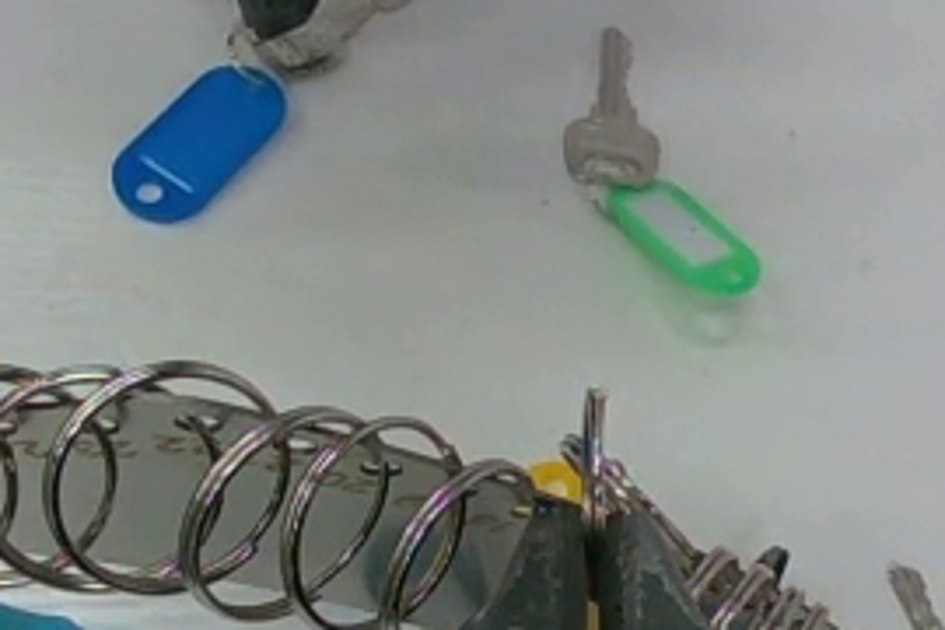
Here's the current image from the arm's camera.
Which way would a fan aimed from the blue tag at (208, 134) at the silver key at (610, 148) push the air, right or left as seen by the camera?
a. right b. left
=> a
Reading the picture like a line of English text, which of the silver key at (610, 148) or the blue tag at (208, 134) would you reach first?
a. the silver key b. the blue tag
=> b
